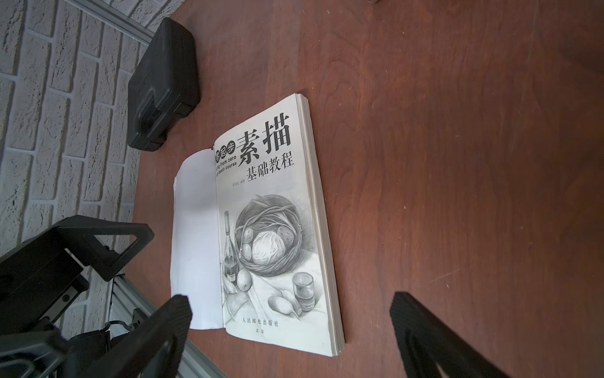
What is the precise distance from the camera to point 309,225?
0.781ft

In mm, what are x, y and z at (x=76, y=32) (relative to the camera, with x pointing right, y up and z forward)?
(-601, 396, 586)

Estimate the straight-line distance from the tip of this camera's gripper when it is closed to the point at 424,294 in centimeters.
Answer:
14.0

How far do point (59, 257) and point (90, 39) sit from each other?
27.46 inches

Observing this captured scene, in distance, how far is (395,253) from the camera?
0.19 metres

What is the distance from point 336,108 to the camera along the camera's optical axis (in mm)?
244

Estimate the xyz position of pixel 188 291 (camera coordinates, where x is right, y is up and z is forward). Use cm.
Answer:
(-18.6, -17.8, 38.1)

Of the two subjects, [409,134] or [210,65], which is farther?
[210,65]

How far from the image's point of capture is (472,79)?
17.0 centimetres

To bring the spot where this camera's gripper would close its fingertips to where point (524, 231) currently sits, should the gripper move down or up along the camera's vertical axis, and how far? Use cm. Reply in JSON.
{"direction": "up", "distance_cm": 2.1}

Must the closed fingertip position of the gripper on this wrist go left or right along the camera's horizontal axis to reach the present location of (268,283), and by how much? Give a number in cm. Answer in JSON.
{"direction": "left", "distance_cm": 3.0}

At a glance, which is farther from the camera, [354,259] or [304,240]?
[304,240]

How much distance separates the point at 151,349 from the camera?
0.07m

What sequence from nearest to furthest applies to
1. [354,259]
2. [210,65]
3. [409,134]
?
[409,134] < [354,259] < [210,65]

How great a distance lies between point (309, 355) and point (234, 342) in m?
0.13

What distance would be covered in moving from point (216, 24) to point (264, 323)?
0.51 m

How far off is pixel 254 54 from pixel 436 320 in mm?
382

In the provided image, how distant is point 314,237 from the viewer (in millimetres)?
232

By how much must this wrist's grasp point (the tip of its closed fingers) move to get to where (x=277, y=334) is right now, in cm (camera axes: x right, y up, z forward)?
(-1.8, -11.5, 15.8)

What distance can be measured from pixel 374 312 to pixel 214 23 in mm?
545

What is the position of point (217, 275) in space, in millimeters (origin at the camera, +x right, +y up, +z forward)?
(-118, -133, 335)

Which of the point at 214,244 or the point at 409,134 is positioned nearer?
the point at 409,134

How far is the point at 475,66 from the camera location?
16.9cm

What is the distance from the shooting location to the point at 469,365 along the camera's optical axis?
61mm

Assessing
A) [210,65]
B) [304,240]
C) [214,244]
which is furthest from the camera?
[210,65]

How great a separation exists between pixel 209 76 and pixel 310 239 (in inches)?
14.70

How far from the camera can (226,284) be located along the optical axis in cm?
31.9
